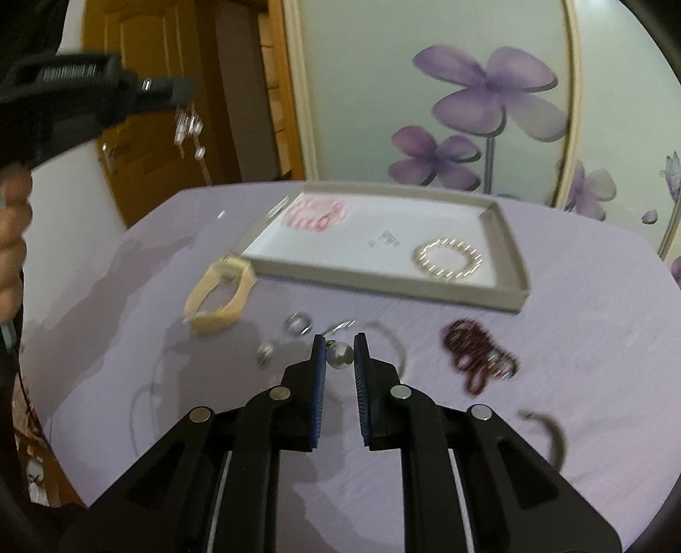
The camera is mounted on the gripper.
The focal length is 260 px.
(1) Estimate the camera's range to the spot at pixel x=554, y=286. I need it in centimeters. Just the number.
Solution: 21.7
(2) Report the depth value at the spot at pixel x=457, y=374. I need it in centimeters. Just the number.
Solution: 16.7
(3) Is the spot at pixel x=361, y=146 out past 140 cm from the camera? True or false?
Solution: false
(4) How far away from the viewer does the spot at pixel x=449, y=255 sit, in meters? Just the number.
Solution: 0.268
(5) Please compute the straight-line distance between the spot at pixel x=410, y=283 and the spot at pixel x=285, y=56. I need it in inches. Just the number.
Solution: 29.5
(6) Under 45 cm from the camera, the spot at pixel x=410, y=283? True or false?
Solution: true
